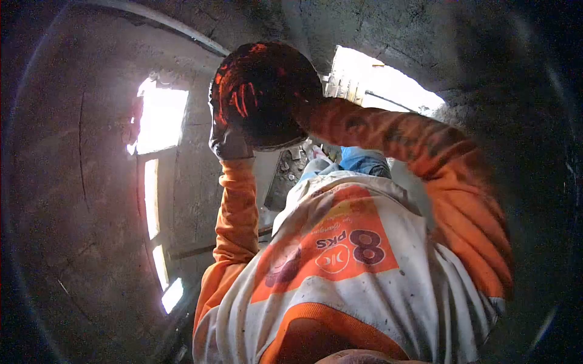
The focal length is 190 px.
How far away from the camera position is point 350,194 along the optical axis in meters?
0.326

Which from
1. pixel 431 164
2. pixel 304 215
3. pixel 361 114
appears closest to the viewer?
pixel 431 164

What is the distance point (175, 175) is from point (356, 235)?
67.8cm

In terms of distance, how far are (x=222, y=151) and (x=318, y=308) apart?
0.281 metres

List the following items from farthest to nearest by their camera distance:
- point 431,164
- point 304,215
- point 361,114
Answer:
1. point 304,215
2. point 361,114
3. point 431,164

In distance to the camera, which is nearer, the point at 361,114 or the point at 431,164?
the point at 431,164

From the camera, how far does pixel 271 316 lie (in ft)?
0.503

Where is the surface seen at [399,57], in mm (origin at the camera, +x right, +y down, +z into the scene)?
(480, -593, 597)

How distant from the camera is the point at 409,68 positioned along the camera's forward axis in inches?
24.94

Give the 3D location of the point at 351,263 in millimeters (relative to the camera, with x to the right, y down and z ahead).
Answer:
(60, 79, 176)

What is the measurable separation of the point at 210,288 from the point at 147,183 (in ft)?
1.400

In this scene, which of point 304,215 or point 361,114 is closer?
point 361,114

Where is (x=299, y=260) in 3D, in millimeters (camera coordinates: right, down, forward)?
(7, 87, 210)

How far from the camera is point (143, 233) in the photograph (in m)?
0.487

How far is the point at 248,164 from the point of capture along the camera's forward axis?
1.084 feet

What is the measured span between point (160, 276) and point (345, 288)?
89.8 centimetres

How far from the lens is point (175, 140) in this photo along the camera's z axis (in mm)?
552

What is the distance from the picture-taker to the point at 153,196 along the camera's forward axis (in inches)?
20.45

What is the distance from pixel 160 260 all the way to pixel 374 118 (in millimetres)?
928

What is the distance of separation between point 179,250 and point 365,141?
3.134ft

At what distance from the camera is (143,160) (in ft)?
1.341

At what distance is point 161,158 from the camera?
499 mm
